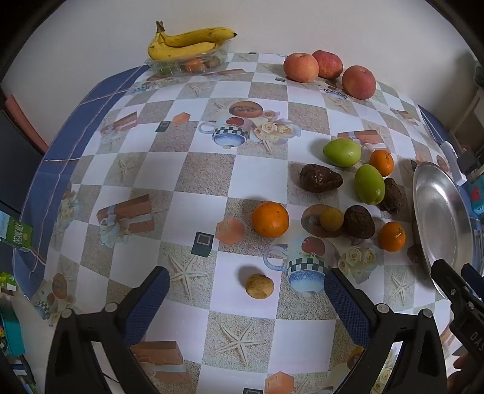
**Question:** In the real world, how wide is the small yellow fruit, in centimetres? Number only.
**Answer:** 2.6

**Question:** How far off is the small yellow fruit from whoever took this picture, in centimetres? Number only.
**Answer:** 15.6

